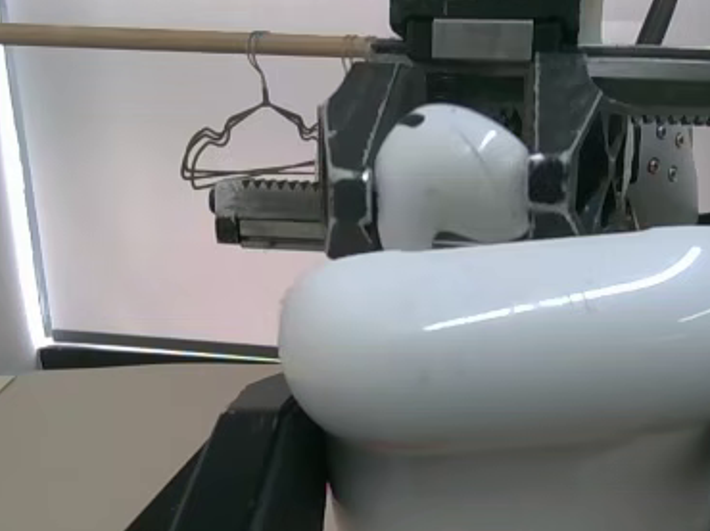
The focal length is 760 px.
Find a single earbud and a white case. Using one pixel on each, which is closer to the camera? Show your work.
Single earbud: pixel (448, 177), depth ≈ 10.3 cm
White case: pixel (532, 403), depth ≈ 7.6 cm
Depths: 7.6 < 10.3
Closer to the camera: white case
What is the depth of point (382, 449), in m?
0.084
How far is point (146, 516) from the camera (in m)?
0.069
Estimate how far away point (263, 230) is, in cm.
16.9
